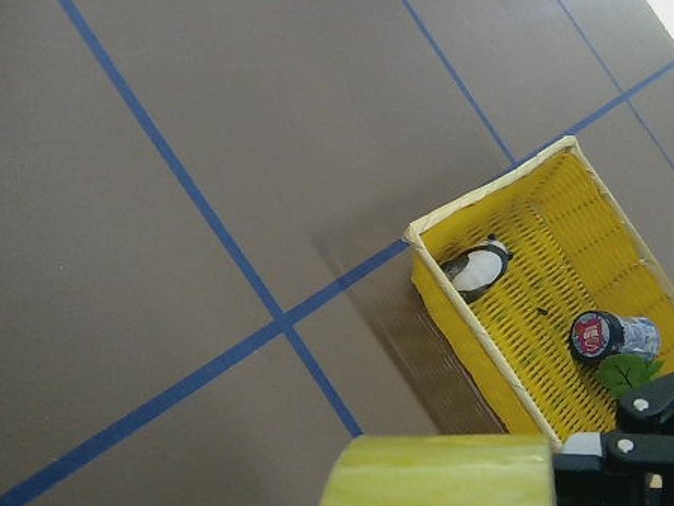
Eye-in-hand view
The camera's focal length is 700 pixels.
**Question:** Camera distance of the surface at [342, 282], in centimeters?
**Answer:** About 53.2 cm

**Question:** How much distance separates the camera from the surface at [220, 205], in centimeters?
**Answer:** About 49.3 cm

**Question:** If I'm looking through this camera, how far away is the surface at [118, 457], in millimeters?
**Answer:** About 376 mm

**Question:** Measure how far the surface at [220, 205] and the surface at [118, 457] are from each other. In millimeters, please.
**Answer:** About 188 mm

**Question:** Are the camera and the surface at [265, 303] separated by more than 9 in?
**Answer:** Yes

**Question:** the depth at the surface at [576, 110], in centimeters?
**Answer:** About 92.2 cm

